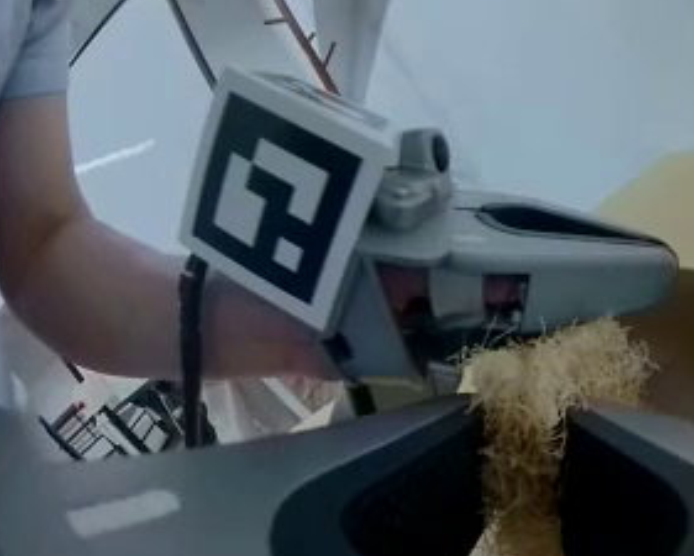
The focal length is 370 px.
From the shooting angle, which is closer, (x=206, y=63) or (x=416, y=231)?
(x=416, y=231)

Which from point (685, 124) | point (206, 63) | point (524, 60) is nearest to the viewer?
point (685, 124)

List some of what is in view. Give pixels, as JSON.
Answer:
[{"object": "brush", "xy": [544, 374]}]

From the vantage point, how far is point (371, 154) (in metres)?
0.100

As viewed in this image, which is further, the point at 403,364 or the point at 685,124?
the point at 685,124

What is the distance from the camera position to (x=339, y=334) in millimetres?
133

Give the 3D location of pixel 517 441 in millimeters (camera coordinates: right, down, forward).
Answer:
(39, 43, 85)

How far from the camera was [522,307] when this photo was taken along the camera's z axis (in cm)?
12.6

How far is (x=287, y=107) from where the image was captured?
0.105m

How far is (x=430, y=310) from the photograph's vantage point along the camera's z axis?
14.4 centimetres

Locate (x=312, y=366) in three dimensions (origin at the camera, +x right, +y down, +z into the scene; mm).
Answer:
(-16, 39, 177)

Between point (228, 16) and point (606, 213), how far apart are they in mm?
3766

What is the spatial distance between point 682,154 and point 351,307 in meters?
0.451

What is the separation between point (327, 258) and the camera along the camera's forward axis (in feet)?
0.380

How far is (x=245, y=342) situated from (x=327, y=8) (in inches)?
47.15

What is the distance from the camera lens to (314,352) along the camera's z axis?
6.78 inches

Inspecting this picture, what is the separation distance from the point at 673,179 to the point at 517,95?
384mm

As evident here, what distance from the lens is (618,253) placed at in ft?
0.361
